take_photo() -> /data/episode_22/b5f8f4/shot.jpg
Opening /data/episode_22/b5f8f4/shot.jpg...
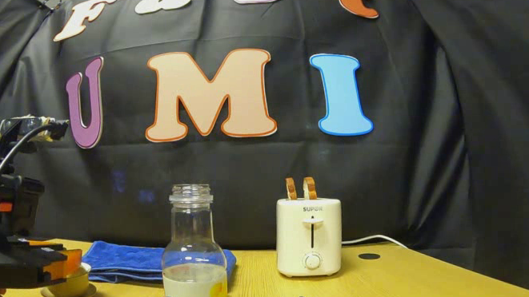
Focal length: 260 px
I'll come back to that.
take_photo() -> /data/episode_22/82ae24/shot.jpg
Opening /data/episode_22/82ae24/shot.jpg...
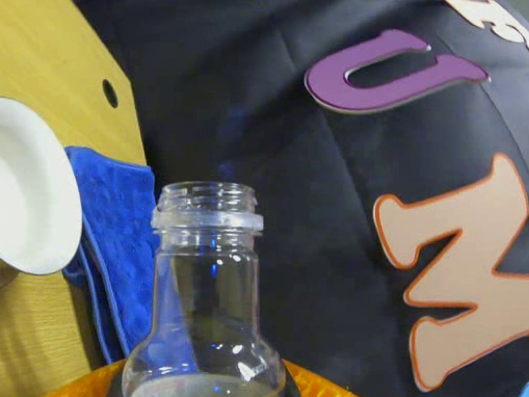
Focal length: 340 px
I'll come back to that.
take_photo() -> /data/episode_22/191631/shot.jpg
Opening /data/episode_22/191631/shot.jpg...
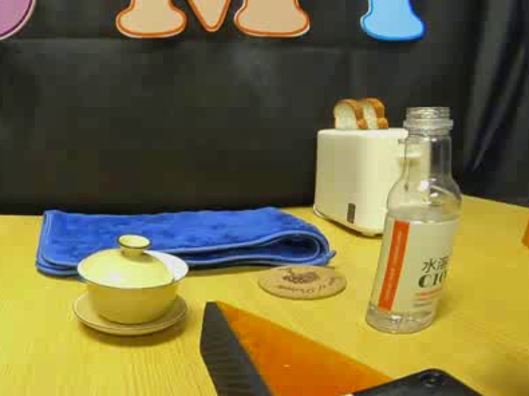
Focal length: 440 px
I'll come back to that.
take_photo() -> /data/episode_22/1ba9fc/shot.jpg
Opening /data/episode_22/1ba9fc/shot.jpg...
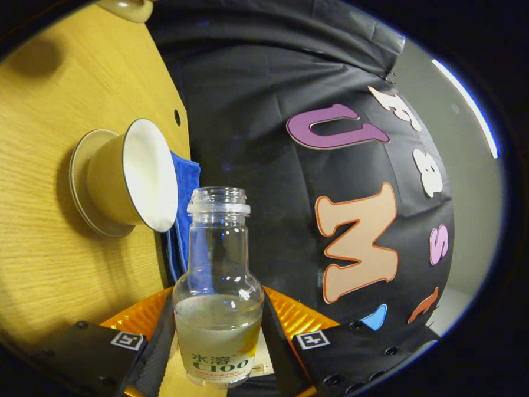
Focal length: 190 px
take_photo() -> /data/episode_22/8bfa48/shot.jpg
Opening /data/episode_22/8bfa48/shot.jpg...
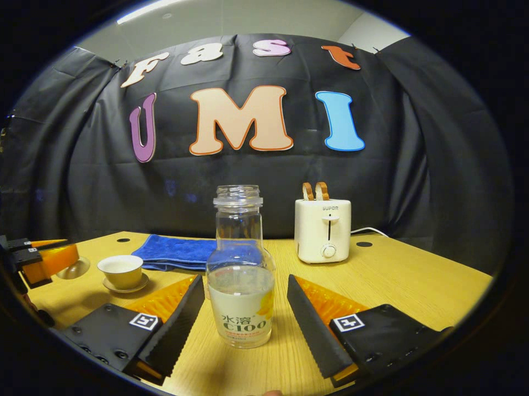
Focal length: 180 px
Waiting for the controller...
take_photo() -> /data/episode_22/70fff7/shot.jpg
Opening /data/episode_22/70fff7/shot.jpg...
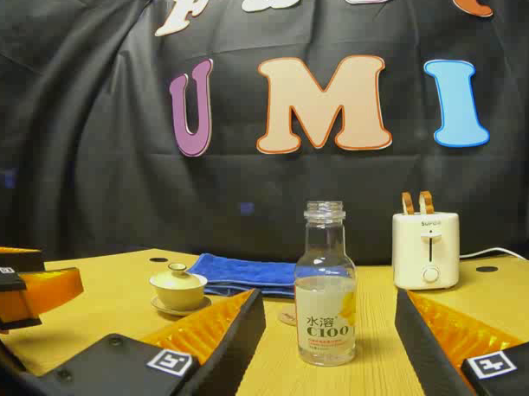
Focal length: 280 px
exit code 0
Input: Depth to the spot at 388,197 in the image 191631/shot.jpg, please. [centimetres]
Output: 32.5cm, roughly.
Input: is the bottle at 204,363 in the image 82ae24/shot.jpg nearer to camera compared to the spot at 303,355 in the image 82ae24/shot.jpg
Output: yes
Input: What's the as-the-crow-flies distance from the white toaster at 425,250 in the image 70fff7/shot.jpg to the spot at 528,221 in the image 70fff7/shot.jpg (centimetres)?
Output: Just about 43.0cm.
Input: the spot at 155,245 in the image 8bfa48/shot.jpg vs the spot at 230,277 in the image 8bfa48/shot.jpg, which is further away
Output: The more distant is the spot at 155,245 in the image 8bfa48/shot.jpg.
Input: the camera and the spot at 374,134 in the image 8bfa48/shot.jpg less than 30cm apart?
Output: no
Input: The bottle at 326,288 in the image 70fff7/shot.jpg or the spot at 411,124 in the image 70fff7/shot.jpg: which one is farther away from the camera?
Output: Farther: the spot at 411,124 in the image 70fff7/shot.jpg
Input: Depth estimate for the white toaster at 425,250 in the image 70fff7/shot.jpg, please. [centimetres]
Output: Its depth is about 43.0cm.
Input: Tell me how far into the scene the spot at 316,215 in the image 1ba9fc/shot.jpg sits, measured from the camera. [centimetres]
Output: It's 52.0cm away.
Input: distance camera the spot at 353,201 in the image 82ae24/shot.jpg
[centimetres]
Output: 51.2cm from the camera.
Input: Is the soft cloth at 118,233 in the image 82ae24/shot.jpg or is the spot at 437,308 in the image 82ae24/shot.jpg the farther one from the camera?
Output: The spot at 437,308 in the image 82ae24/shot.jpg is further away.
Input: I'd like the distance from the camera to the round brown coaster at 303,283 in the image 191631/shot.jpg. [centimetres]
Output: About 42.9cm.
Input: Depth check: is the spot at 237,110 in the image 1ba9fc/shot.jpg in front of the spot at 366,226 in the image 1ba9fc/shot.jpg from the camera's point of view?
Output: no
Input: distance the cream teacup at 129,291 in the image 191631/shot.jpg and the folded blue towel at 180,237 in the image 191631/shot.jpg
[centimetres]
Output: Approximately 20.5cm.
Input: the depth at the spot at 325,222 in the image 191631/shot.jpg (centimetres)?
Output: 70.5cm.
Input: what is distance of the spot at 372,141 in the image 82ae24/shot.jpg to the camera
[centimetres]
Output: 52.7cm or so.
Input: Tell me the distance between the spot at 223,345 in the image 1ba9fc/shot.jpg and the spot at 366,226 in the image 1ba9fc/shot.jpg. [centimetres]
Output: Estimated: 55.4cm.
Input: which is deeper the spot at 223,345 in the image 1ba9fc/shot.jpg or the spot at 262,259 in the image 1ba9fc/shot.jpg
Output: That's the spot at 262,259 in the image 1ba9fc/shot.jpg.
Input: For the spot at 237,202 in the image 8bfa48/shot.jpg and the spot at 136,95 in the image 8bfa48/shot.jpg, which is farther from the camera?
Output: the spot at 136,95 in the image 8bfa48/shot.jpg
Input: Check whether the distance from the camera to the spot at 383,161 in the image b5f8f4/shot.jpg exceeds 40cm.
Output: yes
